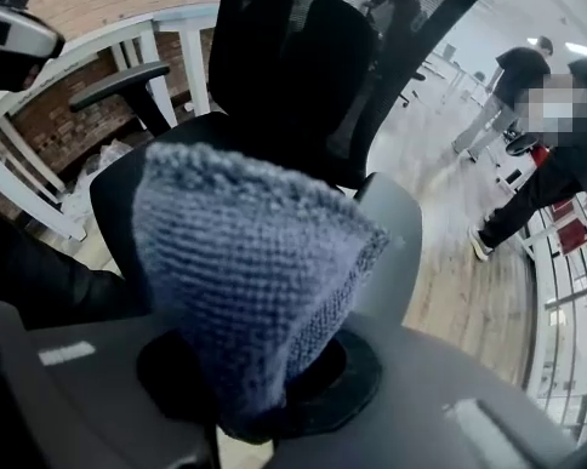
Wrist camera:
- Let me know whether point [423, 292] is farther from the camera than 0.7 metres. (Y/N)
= Y
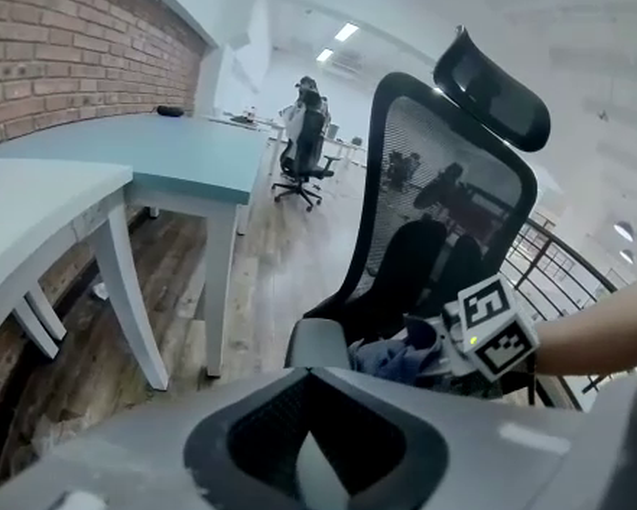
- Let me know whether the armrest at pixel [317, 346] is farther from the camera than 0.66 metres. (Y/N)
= N
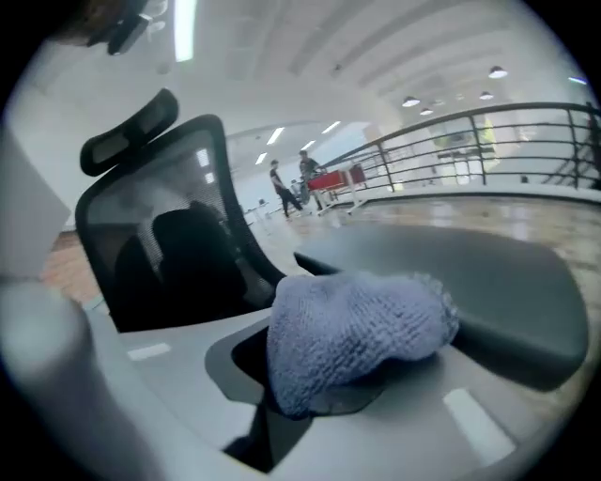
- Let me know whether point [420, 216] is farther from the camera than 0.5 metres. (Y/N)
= Y
